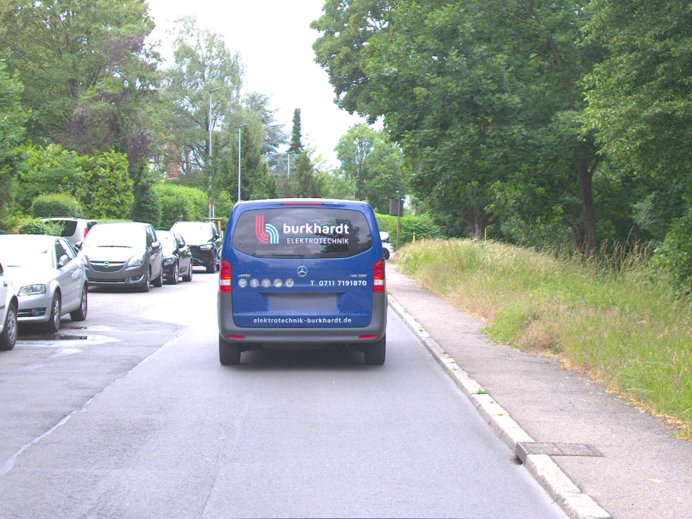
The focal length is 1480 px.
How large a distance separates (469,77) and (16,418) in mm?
23619

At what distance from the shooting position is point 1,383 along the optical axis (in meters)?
14.4

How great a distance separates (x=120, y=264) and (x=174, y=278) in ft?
11.4

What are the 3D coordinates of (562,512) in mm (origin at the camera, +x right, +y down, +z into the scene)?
(1182, 1375, 8112)

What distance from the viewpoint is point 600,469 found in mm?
9188

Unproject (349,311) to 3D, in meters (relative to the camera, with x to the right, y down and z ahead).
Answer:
(0.03, 0.53, 15.39)

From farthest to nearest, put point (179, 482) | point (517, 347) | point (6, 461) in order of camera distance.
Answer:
point (517, 347) > point (6, 461) > point (179, 482)

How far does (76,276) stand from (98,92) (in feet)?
137

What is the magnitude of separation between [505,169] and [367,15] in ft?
120

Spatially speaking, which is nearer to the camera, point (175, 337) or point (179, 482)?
point (179, 482)

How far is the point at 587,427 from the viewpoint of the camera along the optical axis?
35.9ft

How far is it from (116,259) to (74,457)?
24008 millimetres

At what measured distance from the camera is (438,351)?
18520 mm

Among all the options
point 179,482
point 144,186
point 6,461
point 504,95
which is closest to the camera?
point 179,482

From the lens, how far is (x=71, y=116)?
213 feet

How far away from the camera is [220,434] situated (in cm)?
1121

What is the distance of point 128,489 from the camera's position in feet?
28.2

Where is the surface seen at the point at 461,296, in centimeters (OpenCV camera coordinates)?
(244, 78, 3126)

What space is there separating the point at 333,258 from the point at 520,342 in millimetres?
4725

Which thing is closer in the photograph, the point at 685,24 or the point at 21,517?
the point at 21,517

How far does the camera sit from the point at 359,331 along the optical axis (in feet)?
50.3

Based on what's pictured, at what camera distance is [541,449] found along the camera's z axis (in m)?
9.77
